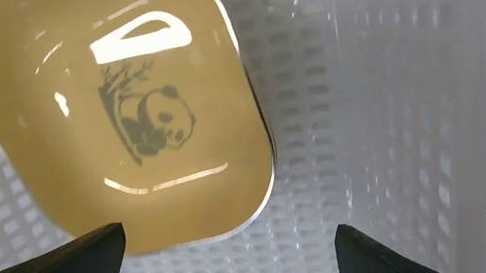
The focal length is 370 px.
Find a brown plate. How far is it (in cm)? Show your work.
Location: (110, 87)
Edge pixels: (2, 147), (241, 62)
Size in the image = √((241 − 2)² + (147 − 62)²) = 254 px
Physical size ≈ 13.6 cm
Depth = focal length × physical size ÷ size in the image = 370 × 13.6 ÷ 254 = 19.8 cm
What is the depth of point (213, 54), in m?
0.186
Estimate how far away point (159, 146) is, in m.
0.214
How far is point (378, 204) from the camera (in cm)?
21.7
